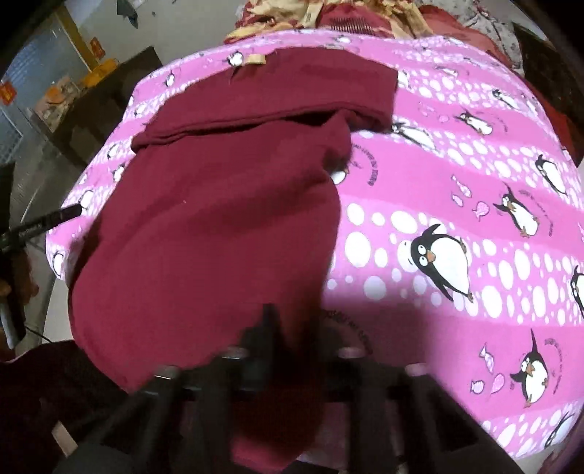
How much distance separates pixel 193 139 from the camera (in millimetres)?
255

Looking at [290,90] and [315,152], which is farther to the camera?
[290,90]

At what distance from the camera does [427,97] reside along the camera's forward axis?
207 mm

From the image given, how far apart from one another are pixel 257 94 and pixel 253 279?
9.89 inches

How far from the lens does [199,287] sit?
0.491ft

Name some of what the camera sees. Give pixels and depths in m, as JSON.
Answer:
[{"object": "tan label", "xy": [255, 59], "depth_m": 0.269}, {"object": "sheet", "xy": [456, 218], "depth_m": 0.135}]

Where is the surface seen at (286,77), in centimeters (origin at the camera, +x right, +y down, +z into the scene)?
(-0.2, -24.9, 25.1)

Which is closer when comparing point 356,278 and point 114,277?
point 356,278

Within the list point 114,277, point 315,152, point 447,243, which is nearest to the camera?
point 447,243

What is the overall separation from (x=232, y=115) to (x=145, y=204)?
148mm

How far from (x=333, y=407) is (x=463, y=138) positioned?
0.284 metres

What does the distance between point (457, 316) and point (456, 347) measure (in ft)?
0.065

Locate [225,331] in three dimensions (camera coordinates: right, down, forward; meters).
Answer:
(-0.040, 0.051, 0.133)

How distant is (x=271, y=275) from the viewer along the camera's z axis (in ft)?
0.460

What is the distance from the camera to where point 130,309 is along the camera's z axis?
0.154m

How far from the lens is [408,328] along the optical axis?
0.363 feet

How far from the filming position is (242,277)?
14.6cm

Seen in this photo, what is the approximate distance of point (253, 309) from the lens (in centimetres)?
13.4
